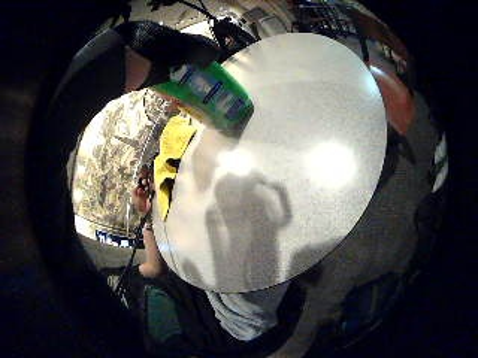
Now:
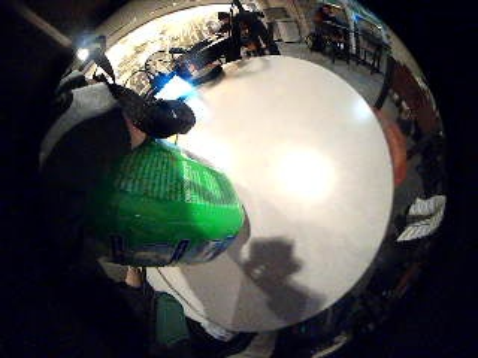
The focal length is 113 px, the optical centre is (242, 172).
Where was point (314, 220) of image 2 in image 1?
[284, 87]
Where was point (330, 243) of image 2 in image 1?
[307, 91]
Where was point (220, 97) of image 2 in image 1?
hidden
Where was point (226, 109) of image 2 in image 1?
hidden
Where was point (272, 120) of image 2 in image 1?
[249, 70]
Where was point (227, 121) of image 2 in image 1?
hidden
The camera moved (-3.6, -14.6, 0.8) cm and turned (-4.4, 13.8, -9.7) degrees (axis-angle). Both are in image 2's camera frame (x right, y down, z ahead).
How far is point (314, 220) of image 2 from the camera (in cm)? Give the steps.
Same point in image 1: (284, 87)
Lens distortion: too large to triangulate
Depth ≈ 9.8 cm
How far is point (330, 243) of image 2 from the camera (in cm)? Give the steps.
Same point in image 1: (307, 91)
Lens distortion: too large to triangulate
Depth ≈ 8.2 cm
